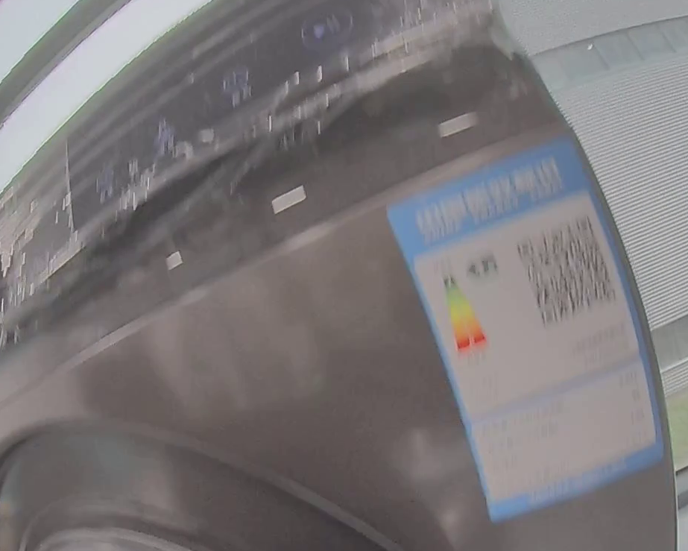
Query: How far from the camera would you say the surface at x=534, y=474 is?
Options: 60 millimetres | 115 millimetres | 220 millimetres | 423 millimetres
Result: 115 millimetres
Query: How far away from the viewer does the surface at x=568, y=312 sit?
Options: 70 millimetres | 117 millimetres
Result: 117 millimetres
Query: What's the depth to the surface at x=379, y=287?
Options: 60 millimetres | 271 millimetres | 128 millimetres
Result: 128 millimetres
